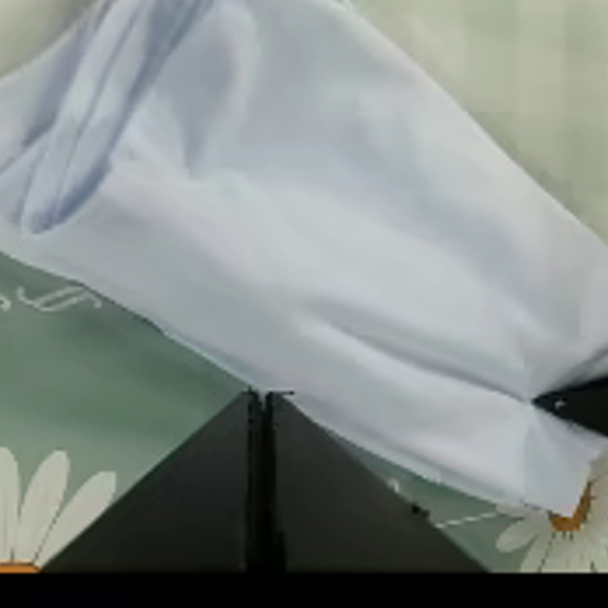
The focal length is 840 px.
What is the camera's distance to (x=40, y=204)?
302mm

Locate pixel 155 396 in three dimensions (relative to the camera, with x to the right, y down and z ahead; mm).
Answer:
(-59, 37, 331)

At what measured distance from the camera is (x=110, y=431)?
0.32 meters

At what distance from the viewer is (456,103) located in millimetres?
425

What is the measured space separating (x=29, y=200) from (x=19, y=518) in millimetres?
115

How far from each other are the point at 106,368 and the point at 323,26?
6.87 inches

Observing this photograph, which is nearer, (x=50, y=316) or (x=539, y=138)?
(x=50, y=316)

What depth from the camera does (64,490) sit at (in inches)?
12.13

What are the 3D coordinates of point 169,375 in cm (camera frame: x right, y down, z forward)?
(-5.4, 2.9, 33.4)

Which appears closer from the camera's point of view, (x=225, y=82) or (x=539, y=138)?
(x=225, y=82)

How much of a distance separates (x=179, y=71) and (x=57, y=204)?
0.07 meters

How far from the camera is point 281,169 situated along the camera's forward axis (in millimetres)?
360

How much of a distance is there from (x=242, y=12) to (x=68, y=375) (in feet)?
0.54

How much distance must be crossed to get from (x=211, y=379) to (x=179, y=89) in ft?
0.39

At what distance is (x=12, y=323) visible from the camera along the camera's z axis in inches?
11.75

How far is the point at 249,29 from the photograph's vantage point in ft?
1.15

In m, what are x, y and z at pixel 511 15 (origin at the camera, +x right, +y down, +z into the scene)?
(0.111, -0.154, 0.449)

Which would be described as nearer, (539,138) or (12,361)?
(12,361)

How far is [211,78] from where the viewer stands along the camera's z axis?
0.34 meters

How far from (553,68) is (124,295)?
0.932ft

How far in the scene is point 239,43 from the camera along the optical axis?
1.140 feet
